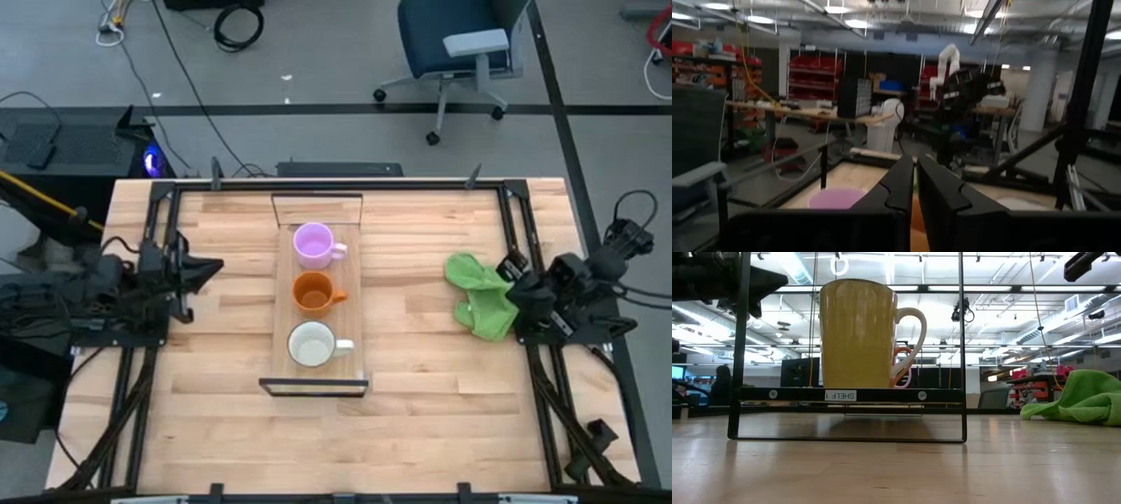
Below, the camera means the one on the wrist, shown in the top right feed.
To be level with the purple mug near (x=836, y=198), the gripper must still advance 18.3 centimetres.
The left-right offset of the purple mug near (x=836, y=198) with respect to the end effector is 10.1 centimetres left.
